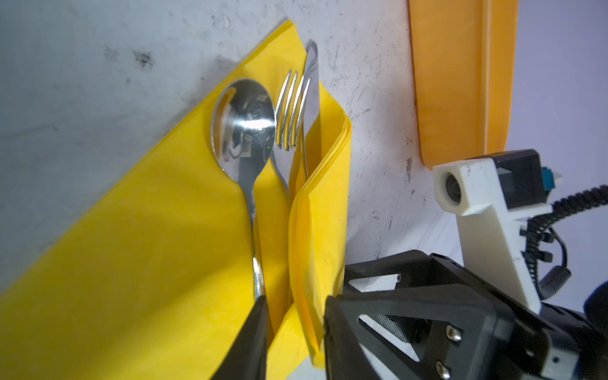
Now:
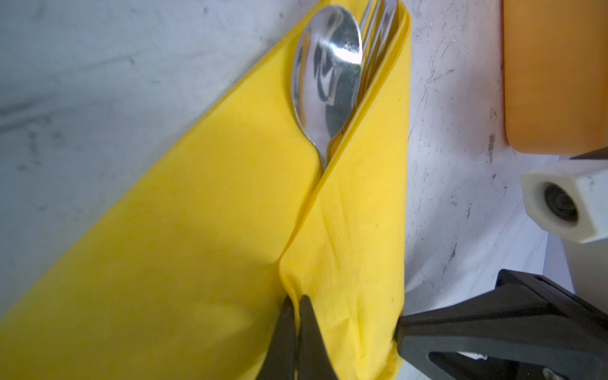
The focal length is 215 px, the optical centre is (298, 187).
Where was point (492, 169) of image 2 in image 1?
[411, 186]
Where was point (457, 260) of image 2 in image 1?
hidden
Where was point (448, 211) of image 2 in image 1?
[370, 224]
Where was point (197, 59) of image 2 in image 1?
[121, 121]
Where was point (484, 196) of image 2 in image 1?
[404, 209]
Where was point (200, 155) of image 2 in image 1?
[124, 201]
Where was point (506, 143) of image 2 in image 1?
[423, 164]
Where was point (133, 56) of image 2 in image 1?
[57, 124]
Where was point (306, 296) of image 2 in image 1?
moved
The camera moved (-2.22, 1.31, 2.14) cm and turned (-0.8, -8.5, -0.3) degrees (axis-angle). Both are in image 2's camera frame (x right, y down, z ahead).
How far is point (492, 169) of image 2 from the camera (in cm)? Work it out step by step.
Same point in image 1: (411, 186)
Lens distortion: small
Corrected for the turn = (411, 186) rotated by (0.8, 8.5, 0.3) degrees = (456, 183)
Disparity in x = 456 - 492 = -36 px
Pixels from centre = 456 - 298 = 158 px
Depth = (focal length × move right - pixels from centre × move ahead) / disparity = (215 × (-2.22) - 158 × 2.14) / (-36) = (-477.3 - 338.12) / (-36) = -815.42 / (-36) = 22.7 cm
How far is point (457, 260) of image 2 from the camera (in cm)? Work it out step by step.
Same point in image 1: hidden, so can't triangulate
Depth by eye ≈ 19.2 cm
